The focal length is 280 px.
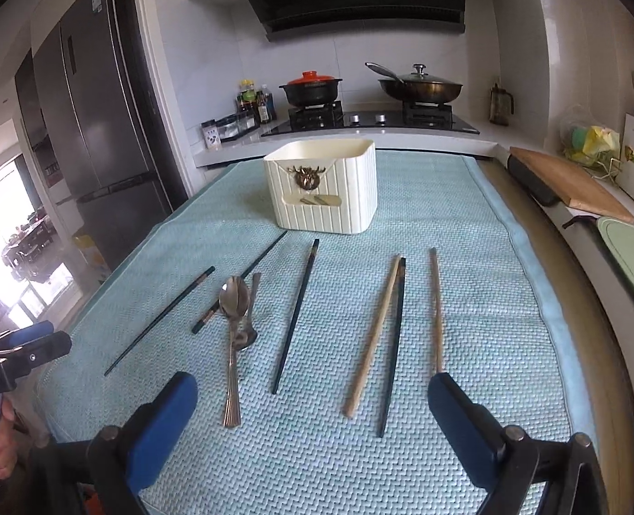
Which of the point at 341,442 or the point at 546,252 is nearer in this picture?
the point at 341,442

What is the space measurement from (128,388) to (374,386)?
0.285 m

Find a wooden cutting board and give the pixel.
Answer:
[571,183]

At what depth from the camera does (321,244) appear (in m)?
0.433

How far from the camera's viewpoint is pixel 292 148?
0.494 meters

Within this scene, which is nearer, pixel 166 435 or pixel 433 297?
pixel 166 435

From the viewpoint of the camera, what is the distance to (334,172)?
1.252 ft

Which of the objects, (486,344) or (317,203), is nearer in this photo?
(486,344)

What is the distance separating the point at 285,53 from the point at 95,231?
1461 millimetres

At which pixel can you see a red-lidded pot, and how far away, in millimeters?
[311,88], 921 millimeters

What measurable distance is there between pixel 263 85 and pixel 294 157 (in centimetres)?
102.1

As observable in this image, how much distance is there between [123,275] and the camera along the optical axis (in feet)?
1.513

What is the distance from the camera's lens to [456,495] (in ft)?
0.445

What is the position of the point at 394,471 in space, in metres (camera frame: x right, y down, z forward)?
(0.063, 0.165, 0.165)

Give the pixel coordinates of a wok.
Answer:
(421,88)

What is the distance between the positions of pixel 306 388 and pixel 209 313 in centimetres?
16.7

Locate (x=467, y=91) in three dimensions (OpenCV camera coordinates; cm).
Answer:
(70.6, -81.3, 101.9)

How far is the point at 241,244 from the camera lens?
46.8cm

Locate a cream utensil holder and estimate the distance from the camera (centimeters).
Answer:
(322, 184), 40.1 centimeters

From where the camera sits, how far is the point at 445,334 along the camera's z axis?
0.266 m

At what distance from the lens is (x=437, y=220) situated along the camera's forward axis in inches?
17.08
